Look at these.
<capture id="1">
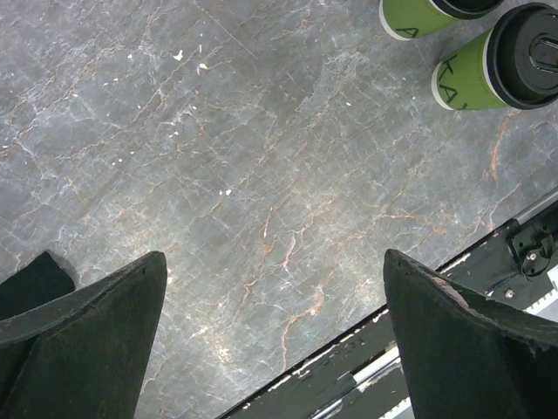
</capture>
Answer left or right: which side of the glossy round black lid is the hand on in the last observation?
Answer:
left
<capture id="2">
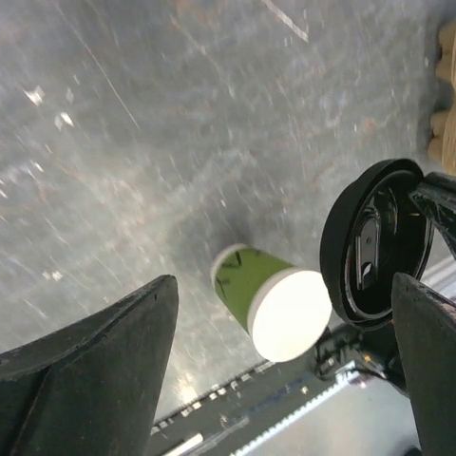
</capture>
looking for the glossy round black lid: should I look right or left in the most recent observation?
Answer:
right
